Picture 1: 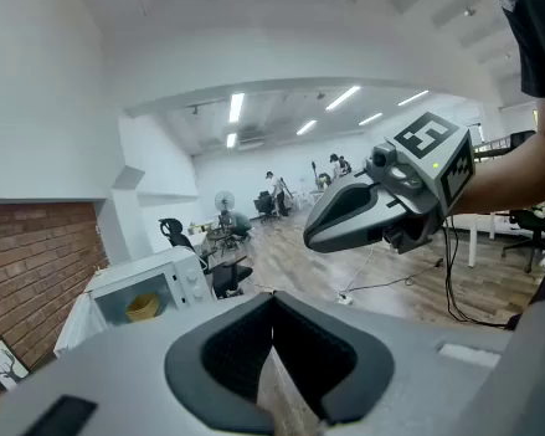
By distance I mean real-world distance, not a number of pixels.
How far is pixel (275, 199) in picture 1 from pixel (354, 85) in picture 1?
3.94 m
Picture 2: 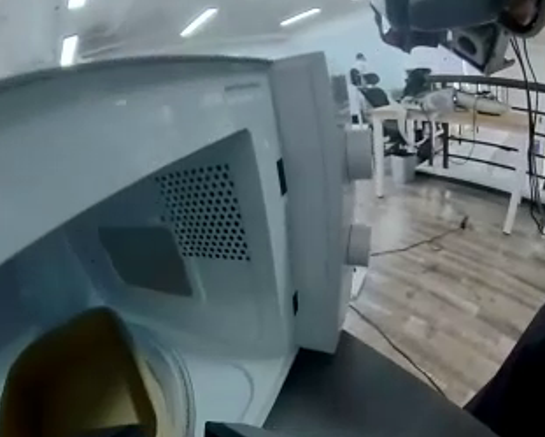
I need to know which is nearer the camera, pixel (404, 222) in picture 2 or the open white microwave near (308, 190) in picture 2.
The open white microwave near (308, 190) in picture 2
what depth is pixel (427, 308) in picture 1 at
1.18 m
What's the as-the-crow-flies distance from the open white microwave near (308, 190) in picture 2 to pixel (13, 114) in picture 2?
0.16 m
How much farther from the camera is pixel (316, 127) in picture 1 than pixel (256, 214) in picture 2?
4.81 m
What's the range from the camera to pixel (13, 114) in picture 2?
0.04 m
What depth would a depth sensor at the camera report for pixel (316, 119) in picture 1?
4.78 m
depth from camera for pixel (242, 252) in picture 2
0.17 m
